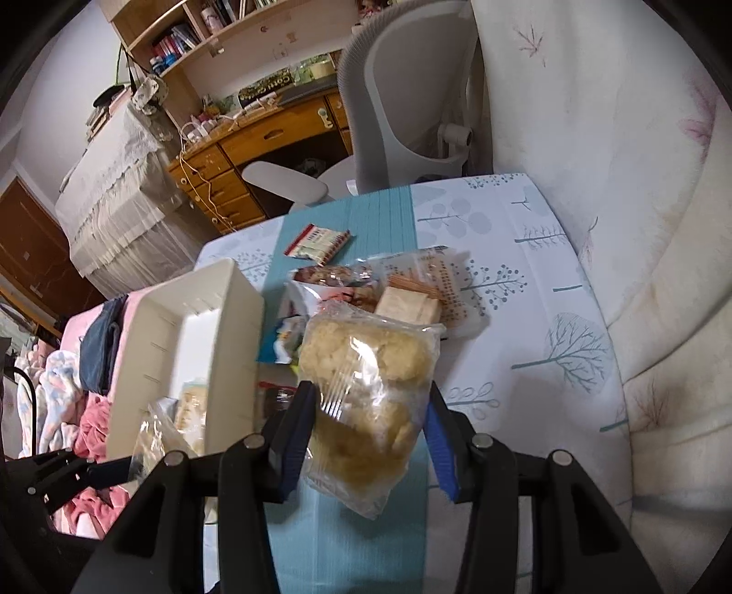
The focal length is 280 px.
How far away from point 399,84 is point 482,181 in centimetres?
20.6

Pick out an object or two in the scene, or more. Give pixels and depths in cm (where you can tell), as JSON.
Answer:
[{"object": "red-and-white packet", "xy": [318, 242], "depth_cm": 39.4}, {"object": "grey office chair", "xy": [412, 101], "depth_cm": 36.3}, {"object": "white sofa cushion", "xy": [618, 183]}]

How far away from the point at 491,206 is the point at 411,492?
0.385m

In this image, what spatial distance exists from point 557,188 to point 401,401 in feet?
1.327

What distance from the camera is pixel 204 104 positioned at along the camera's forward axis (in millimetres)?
1052

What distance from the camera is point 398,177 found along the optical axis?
1.607 ft

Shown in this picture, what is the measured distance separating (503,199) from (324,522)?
48.5 centimetres

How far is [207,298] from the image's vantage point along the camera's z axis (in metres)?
0.394

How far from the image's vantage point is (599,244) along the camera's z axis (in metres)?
0.229

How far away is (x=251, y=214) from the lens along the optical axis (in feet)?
4.151

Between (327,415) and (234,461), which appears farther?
(327,415)

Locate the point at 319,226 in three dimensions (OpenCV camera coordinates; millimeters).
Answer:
(-79, -144, 439)

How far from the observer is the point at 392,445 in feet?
0.332

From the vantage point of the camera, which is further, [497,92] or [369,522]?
[497,92]

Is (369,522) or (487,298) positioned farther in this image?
(487,298)

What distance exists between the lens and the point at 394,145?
1.345 ft

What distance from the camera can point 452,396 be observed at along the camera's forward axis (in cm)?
26.2

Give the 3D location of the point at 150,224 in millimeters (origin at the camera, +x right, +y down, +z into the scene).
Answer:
(-1174, -485, 1117)
